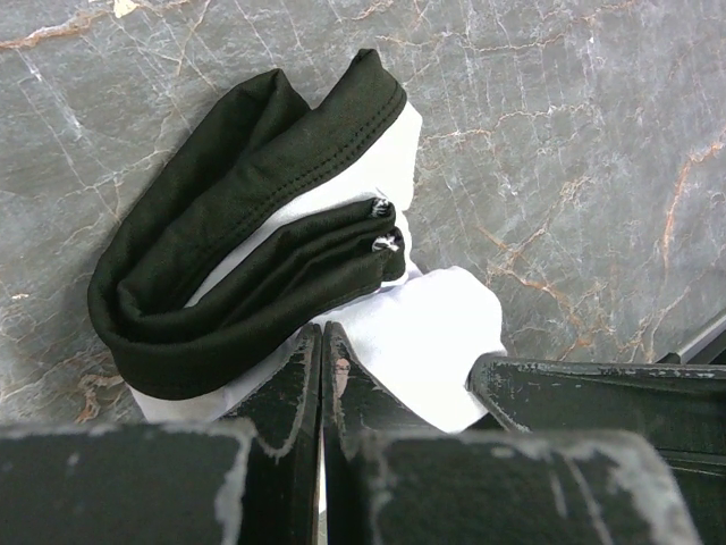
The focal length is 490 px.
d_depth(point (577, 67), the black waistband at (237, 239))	12.4 centimetres.
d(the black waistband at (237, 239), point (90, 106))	5.2 centimetres.
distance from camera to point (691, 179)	33.9 centimetres.
